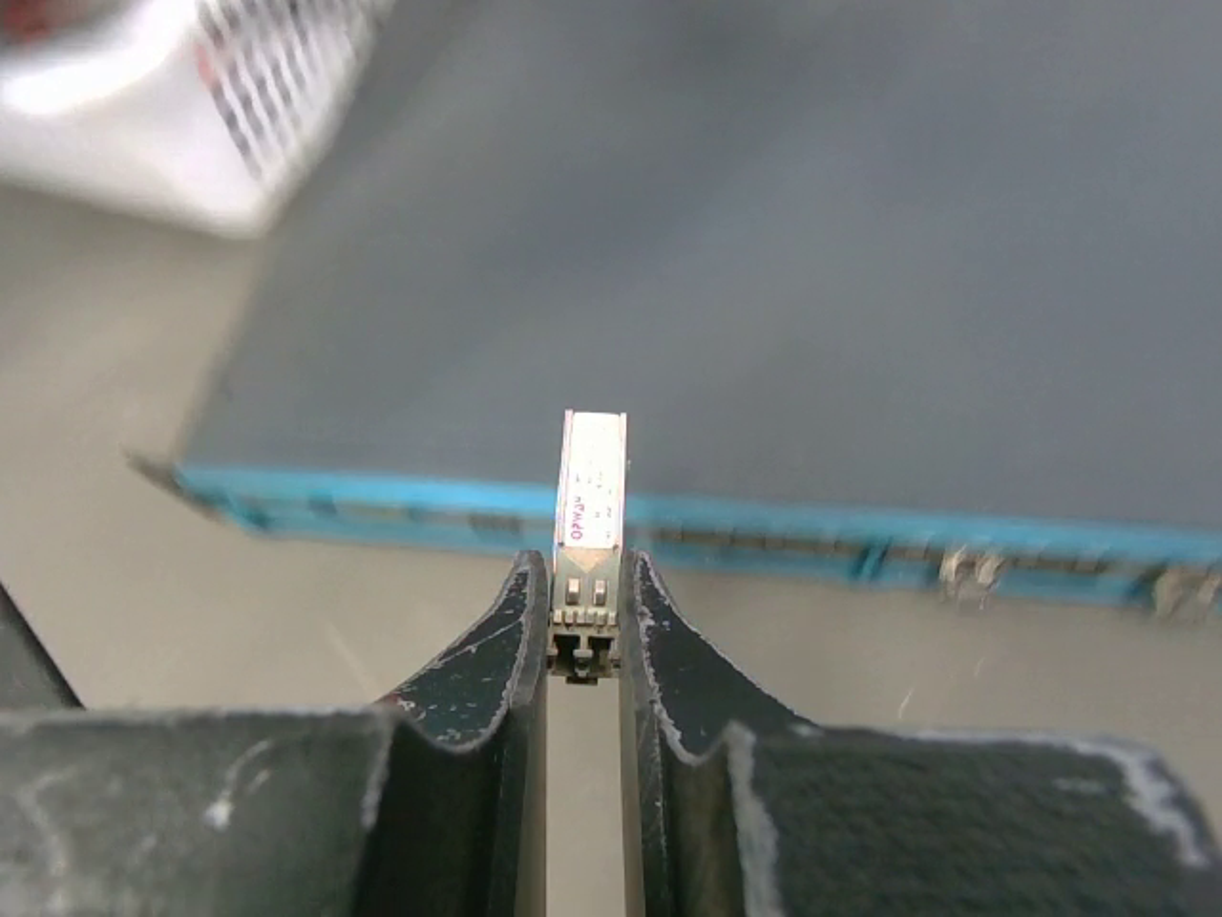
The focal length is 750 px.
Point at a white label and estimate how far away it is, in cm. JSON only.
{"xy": [592, 511], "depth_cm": 14.7}
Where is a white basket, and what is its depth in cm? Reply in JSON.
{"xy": [188, 113], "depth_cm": 27.3}
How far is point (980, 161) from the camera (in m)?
0.240
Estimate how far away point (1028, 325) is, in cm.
21.0
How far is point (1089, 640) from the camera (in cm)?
20.7
